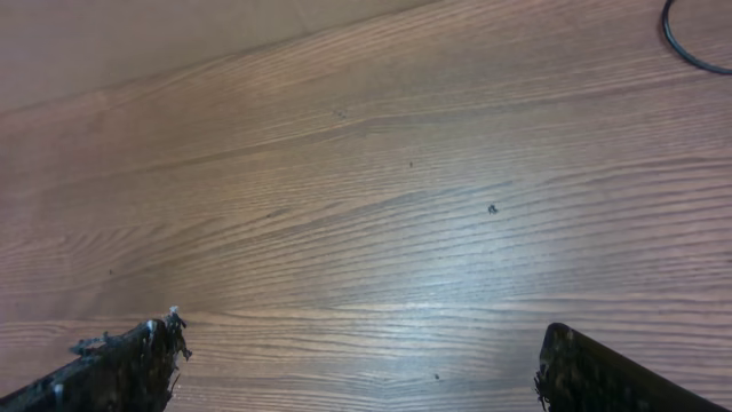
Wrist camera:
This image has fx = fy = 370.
Question: I'd like the distance from the camera to the spot at (355, 204).
Answer: 435 millimetres

Question: What's the distance from my viewpoint to the spot at (317, 303)?
Answer: 416 millimetres

Question: How far back from the lens is the spot at (381, 97)?
Answer: 464 millimetres

